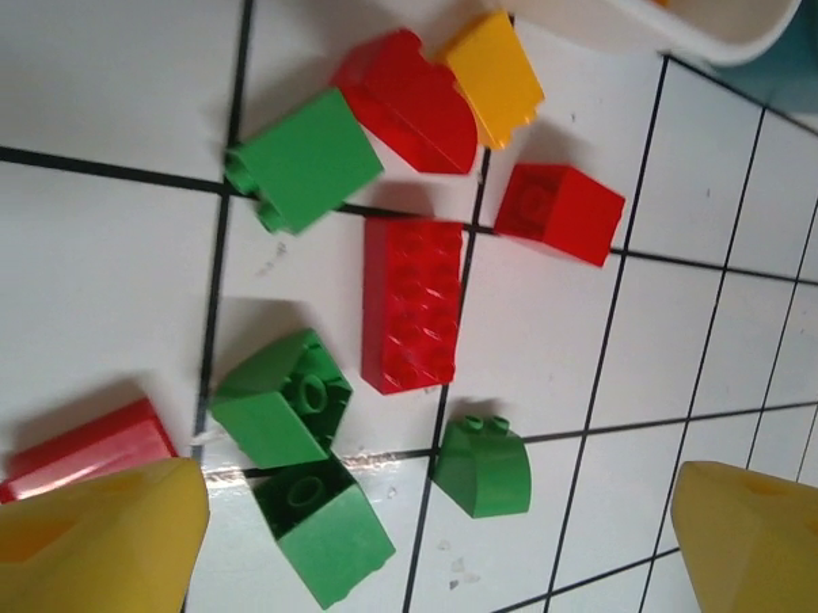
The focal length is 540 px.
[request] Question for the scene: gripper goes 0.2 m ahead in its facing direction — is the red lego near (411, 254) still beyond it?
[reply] No
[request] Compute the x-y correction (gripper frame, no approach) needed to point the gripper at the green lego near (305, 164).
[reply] You'd move 4.1 cm to the left and 3.3 cm up.
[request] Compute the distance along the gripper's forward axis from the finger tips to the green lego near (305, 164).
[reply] 9.8 cm along the approach axis.
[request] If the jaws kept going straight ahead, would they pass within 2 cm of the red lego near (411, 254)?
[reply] Yes
